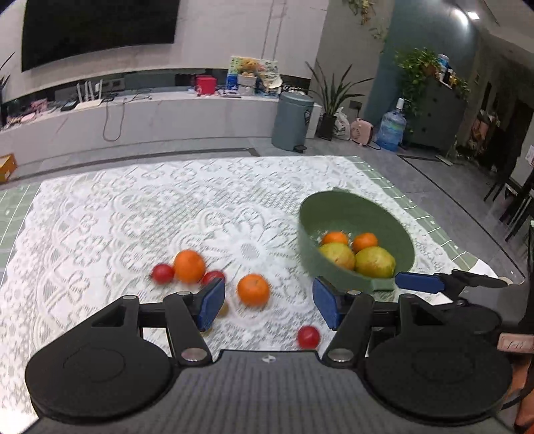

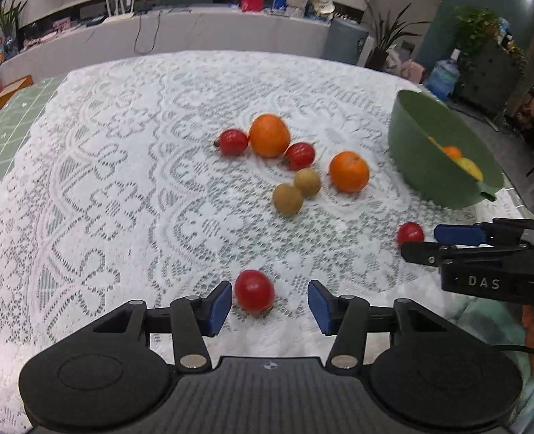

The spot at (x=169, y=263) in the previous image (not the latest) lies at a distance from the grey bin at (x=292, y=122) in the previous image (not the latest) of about 1553 mm.
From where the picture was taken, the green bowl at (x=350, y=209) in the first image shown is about 446 mm away.
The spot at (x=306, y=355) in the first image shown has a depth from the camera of 61 mm.
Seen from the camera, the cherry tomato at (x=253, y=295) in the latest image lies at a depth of 164 mm.
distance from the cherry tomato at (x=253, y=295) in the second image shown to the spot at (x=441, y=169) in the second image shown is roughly 239 mm
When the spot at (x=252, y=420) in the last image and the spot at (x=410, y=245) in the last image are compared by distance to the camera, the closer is the spot at (x=252, y=420) in the last image.
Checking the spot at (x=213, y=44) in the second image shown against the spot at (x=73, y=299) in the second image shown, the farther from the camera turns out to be the spot at (x=213, y=44) in the second image shown.
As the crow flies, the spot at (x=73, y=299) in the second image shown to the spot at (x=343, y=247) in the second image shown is 243 mm.
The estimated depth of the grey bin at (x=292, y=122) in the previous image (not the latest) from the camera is 1662 mm.
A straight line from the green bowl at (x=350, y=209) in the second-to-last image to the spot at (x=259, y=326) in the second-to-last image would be 272 mm long.
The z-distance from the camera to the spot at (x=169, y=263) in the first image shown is 354 mm.
